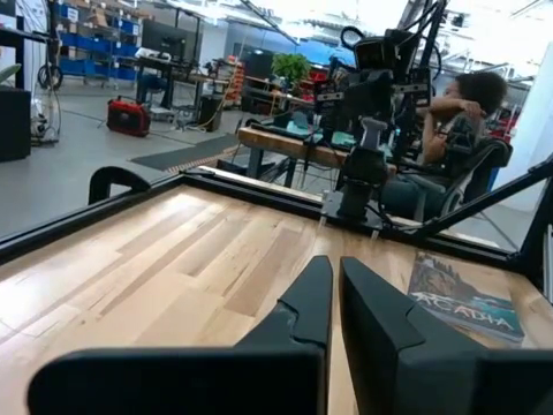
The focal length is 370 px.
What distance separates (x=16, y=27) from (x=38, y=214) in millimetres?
2470

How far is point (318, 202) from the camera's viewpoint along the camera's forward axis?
2.692 ft

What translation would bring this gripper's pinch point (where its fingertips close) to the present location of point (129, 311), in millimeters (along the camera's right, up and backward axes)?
(-168, -86, -283)

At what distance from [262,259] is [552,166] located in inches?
21.64

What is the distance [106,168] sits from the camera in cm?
67.2

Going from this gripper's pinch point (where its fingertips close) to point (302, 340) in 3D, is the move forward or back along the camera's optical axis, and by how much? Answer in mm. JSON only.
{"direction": "back", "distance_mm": 47}

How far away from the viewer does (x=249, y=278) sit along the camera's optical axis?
49.6 centimetres

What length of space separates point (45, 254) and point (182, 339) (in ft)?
0.717

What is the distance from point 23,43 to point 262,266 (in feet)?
14.328

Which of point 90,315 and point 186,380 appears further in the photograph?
point 90,315

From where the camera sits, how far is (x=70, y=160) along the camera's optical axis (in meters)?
3.433

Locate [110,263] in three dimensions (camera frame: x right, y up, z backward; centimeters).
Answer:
(-20.1, -6.8, -47.1)

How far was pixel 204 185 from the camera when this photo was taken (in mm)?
810

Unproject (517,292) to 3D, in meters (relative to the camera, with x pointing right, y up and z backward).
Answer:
(0.417, -0.146, -0.604)

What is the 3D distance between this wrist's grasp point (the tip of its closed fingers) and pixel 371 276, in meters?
0.020

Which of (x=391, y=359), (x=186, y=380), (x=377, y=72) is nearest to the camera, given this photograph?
(x=186, y=380)

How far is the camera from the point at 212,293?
1.467 ft

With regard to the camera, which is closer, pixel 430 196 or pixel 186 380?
pixel 186 380

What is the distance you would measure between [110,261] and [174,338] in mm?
163

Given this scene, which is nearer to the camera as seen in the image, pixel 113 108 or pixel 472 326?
pixel 472 326

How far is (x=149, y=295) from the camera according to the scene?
422 millimetres

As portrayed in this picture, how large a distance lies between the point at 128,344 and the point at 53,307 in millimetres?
91

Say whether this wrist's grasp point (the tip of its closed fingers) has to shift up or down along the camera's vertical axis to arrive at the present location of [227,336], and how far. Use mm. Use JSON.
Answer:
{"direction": "down", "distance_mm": 110}

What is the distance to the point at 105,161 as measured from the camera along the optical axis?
11.761ft

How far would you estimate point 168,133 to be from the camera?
5207 millimetres

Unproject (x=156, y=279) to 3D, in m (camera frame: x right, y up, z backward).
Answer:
(-0.142, -0.086, -0.456)

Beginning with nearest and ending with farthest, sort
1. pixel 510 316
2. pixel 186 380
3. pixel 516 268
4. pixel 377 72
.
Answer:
pixel 186 380
pixel 510 316
pixel 377 72
pixel 516 268
